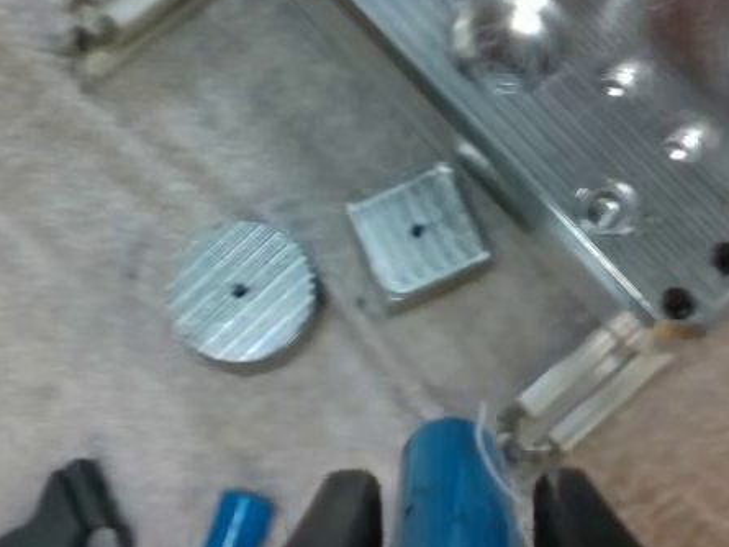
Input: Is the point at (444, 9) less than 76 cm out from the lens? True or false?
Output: true
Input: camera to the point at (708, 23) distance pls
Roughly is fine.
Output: About 33 cm from the camera.
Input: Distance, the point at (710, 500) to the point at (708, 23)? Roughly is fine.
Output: It's about 16 cm.
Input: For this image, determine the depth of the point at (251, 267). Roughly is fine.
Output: Approximately 34 cm.
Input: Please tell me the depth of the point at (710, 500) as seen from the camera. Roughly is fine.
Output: Around 35 cm.
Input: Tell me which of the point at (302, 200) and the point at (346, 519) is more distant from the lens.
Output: The point at (302, 200) is the farther one.
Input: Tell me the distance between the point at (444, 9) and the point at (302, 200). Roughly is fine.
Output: Close to 9 cm.
